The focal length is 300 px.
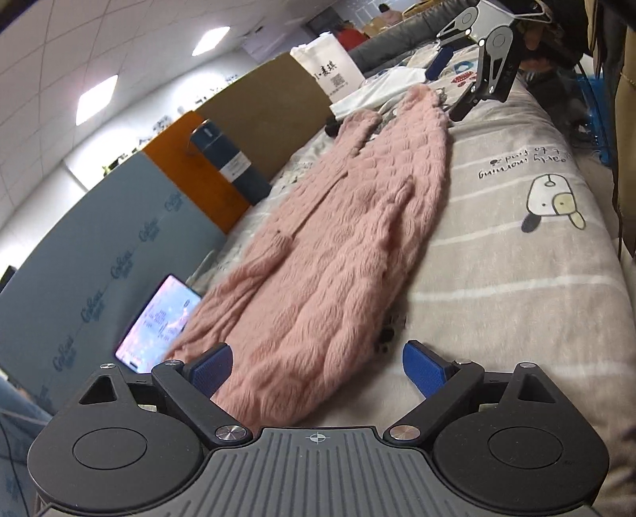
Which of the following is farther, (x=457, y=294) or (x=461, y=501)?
(x=457, y=294)

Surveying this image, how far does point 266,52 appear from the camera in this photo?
457.3cm

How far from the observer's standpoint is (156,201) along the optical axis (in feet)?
1.494

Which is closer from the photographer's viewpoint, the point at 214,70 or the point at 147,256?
the point at 147,256

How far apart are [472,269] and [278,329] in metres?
0.128

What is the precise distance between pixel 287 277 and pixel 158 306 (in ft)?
0.795

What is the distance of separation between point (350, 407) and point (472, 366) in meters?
0.076

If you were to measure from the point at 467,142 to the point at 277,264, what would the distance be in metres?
0.220

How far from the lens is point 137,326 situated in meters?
0.356

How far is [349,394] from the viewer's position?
0.493 feet

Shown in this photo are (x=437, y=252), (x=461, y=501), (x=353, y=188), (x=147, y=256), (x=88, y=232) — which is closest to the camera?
(x=461, y=501)

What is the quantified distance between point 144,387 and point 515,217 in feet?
0.658

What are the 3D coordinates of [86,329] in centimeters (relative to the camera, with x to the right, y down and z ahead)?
(-32.1, 7.8, 30.8)

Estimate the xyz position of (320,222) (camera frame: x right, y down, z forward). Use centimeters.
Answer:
(-0.1, -5.0, 29.3)

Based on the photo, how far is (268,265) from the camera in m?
0.284

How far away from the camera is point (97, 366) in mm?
305

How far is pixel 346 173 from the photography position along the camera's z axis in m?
0.334

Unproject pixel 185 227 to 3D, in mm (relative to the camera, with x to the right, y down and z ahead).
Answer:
(-244, -83, 492)

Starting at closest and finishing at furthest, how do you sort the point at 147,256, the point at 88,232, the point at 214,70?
the point at 88,232
the point at 147,256
the point at 214,70

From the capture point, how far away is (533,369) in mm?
78

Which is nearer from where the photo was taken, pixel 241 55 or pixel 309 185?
pixel 309 185

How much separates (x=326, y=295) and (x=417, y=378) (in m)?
0.081

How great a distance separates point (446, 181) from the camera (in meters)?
0.220
